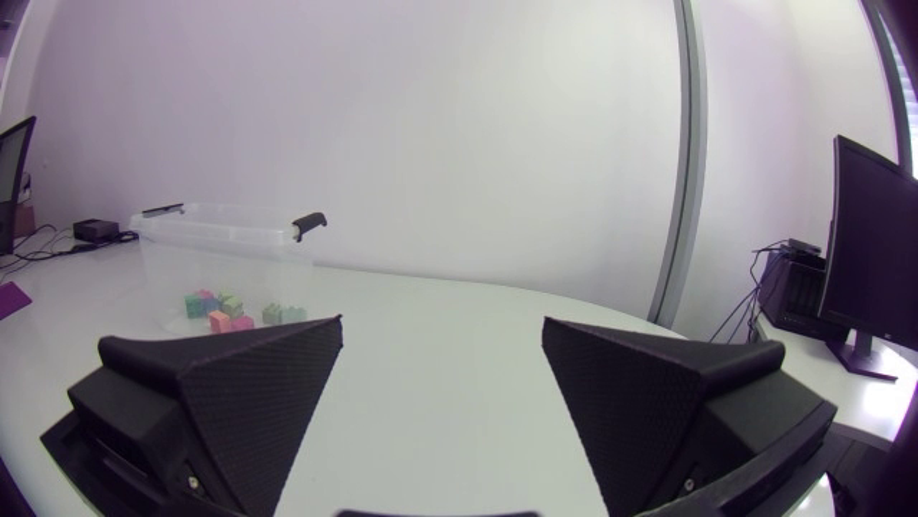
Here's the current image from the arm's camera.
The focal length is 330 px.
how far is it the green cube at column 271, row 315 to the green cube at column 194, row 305 The distance is about 131 millimeters.
